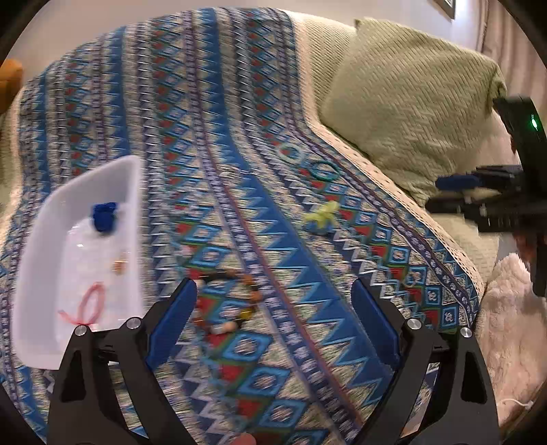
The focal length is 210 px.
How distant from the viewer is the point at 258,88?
40.0cm

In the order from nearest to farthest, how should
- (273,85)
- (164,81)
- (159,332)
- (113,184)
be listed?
1. (159,332)
2. (113,184)
3. (164,81)
4. (273,85)

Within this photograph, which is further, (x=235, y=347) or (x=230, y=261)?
(x=230, y=261)

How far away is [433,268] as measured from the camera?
219 mm

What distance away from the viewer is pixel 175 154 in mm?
361

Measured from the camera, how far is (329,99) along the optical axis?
1.431 feet

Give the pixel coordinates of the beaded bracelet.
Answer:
[228, 302]

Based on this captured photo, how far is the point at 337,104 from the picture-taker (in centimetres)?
40.8

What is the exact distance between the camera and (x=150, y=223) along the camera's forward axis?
26.2cm

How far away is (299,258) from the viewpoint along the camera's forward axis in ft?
0.776

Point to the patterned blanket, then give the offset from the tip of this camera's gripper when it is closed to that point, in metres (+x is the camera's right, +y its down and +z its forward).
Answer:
(239, 102), offset (-0.072, -0.295, 0.267)

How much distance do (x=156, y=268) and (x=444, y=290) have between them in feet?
1.194

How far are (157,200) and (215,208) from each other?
0.102 meters

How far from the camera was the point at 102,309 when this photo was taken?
170 millimetres

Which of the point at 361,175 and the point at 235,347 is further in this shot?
the point at 361,175

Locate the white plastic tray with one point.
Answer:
(34, 284)

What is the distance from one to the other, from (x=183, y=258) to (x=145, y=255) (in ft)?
0.180

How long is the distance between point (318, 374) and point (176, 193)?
306 mm

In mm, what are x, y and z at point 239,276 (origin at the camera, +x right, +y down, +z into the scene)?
(-36, 57, 219)

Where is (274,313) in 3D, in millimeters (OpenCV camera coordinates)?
(1, 88, 192)
